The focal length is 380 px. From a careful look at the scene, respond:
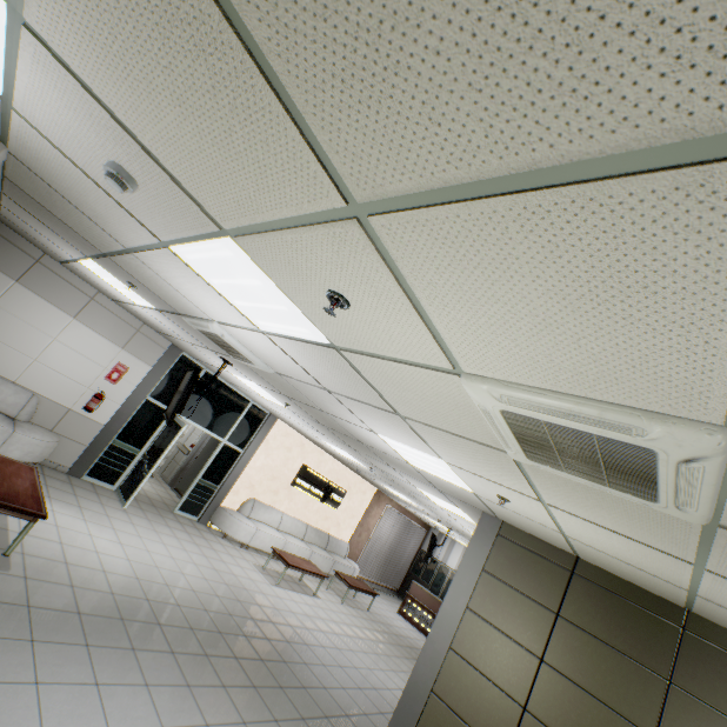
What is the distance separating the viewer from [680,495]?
1.66 metres

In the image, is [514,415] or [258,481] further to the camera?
[258,481]

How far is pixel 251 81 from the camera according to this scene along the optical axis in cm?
104

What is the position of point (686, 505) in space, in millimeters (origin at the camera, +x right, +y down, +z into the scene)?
(1464, 644, 1721)

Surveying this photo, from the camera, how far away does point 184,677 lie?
4.03 meters

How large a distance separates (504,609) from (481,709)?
3.36 ft

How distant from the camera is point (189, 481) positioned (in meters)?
11.7

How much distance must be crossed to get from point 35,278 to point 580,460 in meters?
8.71

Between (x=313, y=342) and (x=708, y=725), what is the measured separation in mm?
4820

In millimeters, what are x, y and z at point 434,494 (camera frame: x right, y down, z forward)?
(1261, 2332, 6682)

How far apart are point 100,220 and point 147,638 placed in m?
4.51

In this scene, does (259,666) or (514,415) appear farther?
(259,666)

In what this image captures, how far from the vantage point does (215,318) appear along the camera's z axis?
3841mm

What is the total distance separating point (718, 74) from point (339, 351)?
7.37 ft

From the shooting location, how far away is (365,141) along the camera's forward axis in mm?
1013

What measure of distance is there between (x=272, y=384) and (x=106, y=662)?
351cm

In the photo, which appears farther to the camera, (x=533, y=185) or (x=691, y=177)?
(x=533, y=185)

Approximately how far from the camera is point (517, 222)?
98cm

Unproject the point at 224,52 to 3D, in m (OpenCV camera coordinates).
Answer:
(-0.37, -0.83, 1.01)

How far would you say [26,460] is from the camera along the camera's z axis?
642cm

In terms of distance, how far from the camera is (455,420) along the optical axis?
2587mm

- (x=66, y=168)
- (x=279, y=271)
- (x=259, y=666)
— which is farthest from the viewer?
(x=259, y=666)

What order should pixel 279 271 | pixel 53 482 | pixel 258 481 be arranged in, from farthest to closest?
pixel 258 481, pixel 53 482, pixel 279 271
